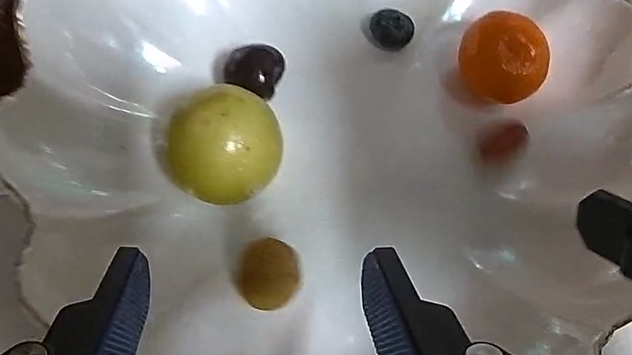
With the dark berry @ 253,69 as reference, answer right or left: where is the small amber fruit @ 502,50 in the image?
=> Right
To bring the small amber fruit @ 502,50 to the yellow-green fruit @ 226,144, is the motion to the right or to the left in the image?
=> Left
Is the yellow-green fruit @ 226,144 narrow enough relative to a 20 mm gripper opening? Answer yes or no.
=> No
